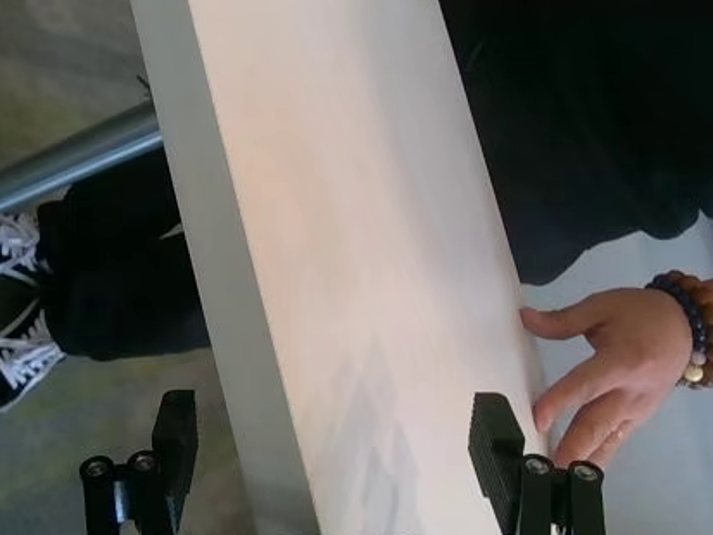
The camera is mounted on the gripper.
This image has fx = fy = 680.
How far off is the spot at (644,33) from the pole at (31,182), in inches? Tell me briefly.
Straight line: 17.6 in.
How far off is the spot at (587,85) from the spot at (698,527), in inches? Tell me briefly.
Straight line: 39.7 in.
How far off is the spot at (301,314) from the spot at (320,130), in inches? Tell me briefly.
Straight line: 2.7 in.
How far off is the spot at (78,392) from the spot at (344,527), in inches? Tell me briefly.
Straight line: 41.2 in.
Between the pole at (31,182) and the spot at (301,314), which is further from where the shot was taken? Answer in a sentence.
The pole at (31,182) lies farther out.
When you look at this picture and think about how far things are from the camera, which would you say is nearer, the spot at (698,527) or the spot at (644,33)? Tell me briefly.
Closer: the spot at (644,33)
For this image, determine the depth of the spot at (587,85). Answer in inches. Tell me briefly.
About 21.9 in from the camera.
